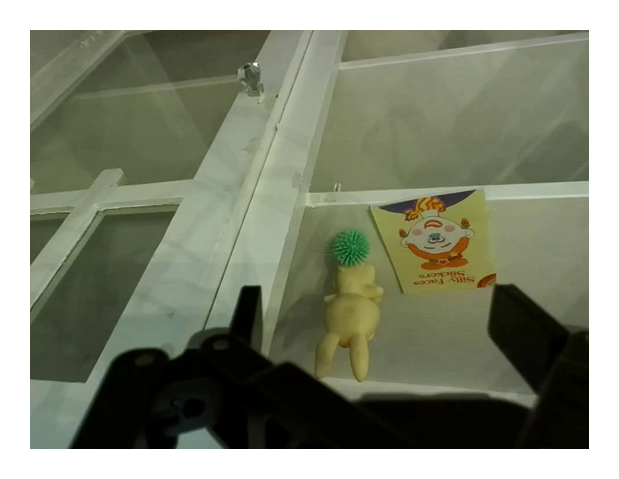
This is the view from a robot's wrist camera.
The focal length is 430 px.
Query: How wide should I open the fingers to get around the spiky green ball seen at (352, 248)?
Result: 0.042 m.
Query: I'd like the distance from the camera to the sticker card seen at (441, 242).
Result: 0.441 m.
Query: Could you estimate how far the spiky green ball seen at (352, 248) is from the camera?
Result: 0.439 m.
